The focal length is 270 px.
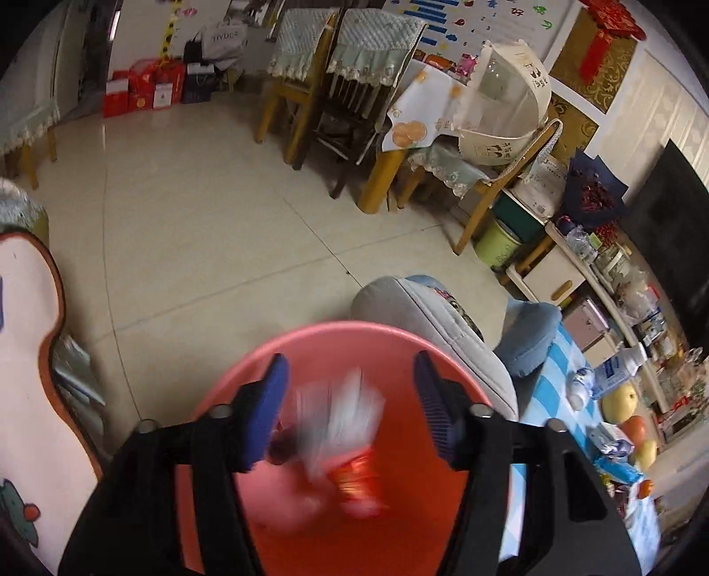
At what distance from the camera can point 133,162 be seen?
0.99 m

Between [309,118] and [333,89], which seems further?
[309,118]

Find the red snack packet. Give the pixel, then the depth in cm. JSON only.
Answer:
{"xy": [359, 483], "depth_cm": 19.8}

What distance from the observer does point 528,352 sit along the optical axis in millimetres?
330

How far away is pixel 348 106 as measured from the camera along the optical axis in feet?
3.46

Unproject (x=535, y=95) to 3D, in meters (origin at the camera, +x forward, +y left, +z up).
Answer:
(0.667, -0.726, 0.761)

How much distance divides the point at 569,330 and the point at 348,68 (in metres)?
1.61

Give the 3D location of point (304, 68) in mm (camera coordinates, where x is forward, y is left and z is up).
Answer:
(959, 219, 1049)

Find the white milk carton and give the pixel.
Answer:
[340, 412]

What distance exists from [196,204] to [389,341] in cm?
106.6

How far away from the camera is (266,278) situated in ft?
2.74

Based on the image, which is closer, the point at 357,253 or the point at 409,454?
the point at 409,454

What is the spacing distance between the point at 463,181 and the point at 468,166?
78mm

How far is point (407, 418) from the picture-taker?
0.21 meters

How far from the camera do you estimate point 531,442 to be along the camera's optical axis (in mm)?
61

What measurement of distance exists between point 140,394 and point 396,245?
1.12 meters

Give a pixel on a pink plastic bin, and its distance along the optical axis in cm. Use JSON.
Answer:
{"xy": [337, 337], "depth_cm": 17.7}

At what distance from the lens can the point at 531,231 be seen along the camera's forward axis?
3.889 ft

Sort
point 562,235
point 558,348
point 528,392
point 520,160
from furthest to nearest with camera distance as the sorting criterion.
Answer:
1. point 562,235
2. point 520,160
3. point 558,348
4. point 528,392

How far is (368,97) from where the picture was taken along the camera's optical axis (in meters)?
0.94
